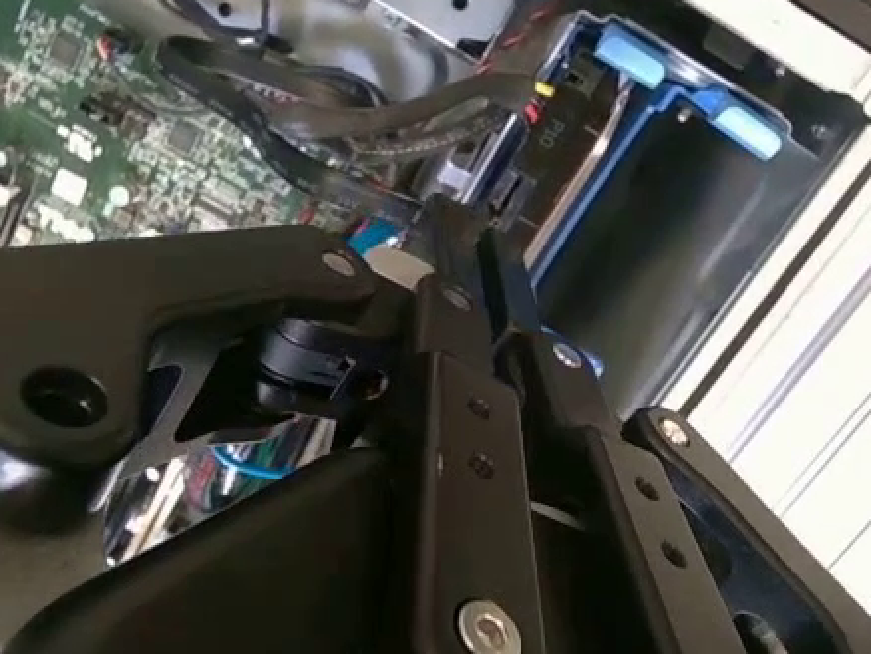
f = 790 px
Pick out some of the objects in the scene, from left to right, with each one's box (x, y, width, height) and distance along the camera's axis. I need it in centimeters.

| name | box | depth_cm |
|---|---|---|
| black cable | [352, 111, 157, 52] | 19.7 |
| blue drive bracket | [595, 24, 194, 137] | 18.0 |

